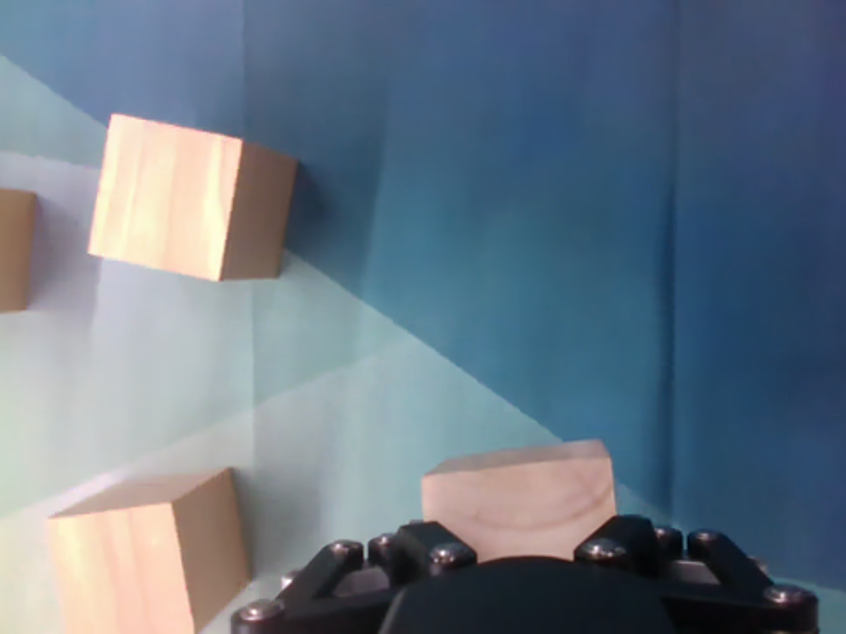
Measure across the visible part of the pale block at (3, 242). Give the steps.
Actual span ≈ 5.8 cm
Edges: (3, 189), (3, 312)
Apparent span = 312 - 189 = 123 px
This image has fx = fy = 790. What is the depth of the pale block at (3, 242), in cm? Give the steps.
Distance from the camera = focal length · actual span / apparent span = 790 · 5.8 / 123 = 37.3 cm
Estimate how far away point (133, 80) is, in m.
0.394
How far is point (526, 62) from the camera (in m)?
0.384
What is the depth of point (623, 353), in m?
0.383
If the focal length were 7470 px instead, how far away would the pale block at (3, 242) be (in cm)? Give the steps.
Distance from the camera = focal length · actual span / apparent span = 7470 · 5.8 / 123 = 352.2 cm
